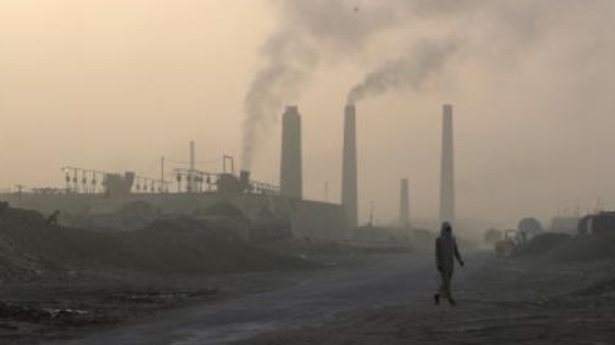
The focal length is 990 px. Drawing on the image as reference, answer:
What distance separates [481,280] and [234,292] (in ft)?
41.4

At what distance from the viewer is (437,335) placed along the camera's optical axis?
50.4 feet

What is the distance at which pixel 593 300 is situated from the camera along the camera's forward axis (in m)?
23.3

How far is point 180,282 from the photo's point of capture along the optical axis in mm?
39759

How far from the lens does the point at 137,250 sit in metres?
50.1

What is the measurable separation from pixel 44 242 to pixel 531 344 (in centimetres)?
3508

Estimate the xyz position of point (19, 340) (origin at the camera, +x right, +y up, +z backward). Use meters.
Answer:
(-5.10, -2.98, -17.57)

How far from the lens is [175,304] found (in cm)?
2680

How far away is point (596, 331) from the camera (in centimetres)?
1412

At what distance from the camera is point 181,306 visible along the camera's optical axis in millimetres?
25952

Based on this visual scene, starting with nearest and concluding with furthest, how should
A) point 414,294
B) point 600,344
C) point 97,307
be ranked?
point 600,344 < point 97,307 < point 414,294

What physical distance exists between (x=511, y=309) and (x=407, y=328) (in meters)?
4.06

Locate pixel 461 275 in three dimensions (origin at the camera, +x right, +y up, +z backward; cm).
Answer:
(711, -476, -4546)

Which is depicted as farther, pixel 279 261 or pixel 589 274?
pixel 279 261

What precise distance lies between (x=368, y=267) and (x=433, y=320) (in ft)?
134

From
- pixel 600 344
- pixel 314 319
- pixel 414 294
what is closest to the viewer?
pixel 600 344

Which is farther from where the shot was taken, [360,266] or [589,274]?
[360,266]

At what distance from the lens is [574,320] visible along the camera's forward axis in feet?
52.6

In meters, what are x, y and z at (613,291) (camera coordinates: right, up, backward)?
(8.11, -3.17, -25.99)

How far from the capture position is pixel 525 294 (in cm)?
3002

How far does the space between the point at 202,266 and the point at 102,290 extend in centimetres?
1896

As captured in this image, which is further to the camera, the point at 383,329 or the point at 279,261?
the point at 279,261

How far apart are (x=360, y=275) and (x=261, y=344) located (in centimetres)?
3057
